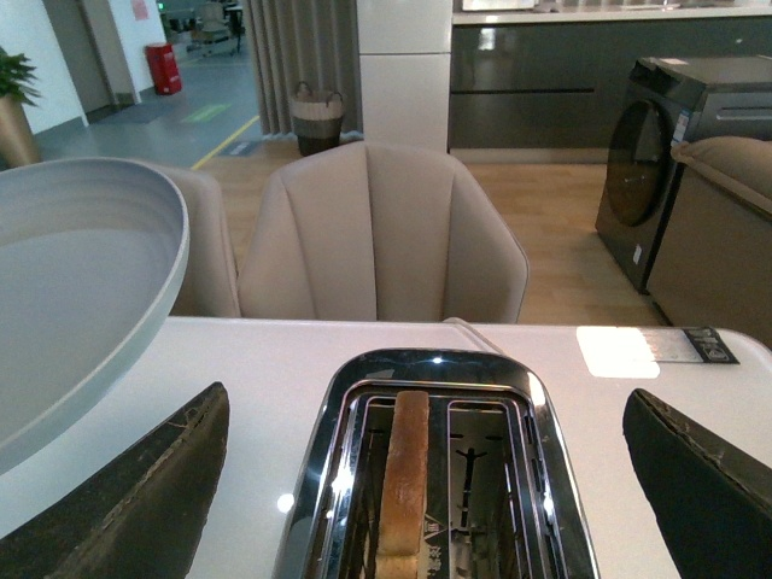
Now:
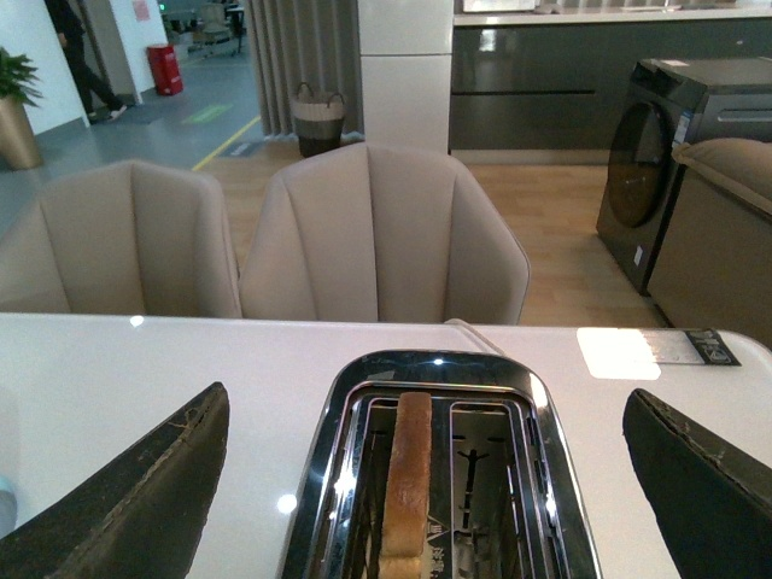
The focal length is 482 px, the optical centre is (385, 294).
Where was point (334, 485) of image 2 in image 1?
[332, 484]
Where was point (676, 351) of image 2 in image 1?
[674, 350]
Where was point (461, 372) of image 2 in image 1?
[459, 370]
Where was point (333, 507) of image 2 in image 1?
[330, 505]
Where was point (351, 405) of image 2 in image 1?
[349, 404]
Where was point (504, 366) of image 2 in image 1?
[503, 364]
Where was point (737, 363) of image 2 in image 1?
[735, 361]
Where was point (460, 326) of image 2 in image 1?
[458, 324]
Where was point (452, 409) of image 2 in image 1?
[450, 408]
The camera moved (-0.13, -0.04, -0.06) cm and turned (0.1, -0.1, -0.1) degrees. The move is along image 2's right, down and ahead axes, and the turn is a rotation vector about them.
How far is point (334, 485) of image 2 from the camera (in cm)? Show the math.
Match in image 1: (332, 484)
Lens distortion: small
With the camera's turn undone = (332, 484) rotated by (-0.1, 0.1, 0.1) degrees = (332, 485)
Disparity in x = 332 - 334 = -2 px, too small to triangulate
Depth ~ 26.2 cm
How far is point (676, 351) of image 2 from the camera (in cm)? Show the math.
Match in image 1: (674, 350)
Lens distortion: small
With the camera's turn undone = (674, 350) rotated by (-0.1, 0.1, 0.1) degrees = (675, 351)
Disparity in x = 675 - 676 = -1 px, too small to triangulate
Depth ~ 63.3 cm
